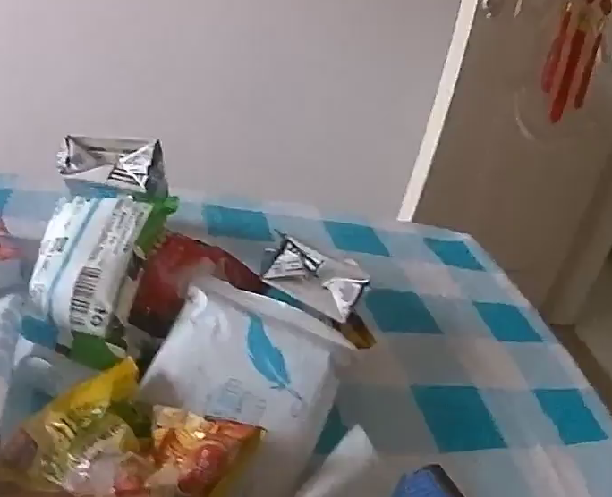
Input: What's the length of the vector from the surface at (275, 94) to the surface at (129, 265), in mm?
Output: 1276 mm
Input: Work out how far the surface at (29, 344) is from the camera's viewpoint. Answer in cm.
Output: 24.8 cm
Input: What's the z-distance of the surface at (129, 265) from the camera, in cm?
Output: 26.2 cm
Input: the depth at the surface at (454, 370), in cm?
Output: 37.6 cm
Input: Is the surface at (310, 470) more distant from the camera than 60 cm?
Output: no
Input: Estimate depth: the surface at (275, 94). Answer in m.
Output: 1.464 m
